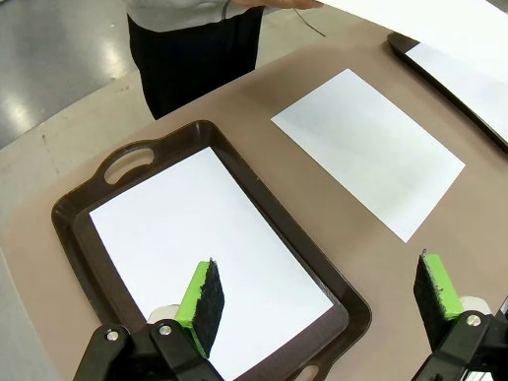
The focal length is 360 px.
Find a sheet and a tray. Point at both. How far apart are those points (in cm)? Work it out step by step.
Sheet: pixel (361, 138), depth ≈ 60.3 cm
Tray: pixel (317, 347), depth ≈ 40.8 cm
Difference in the image plane ≈ 28.5 cm
Depth difference = 60.3 − 40.8 = 19.5 cm
Distance = √(difference in the image plane² + depth difference²) = √(28.5² + 19.5²) = 34.5 cm
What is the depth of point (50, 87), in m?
1.585
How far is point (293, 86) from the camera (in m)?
0.640
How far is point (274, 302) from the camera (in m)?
0.430
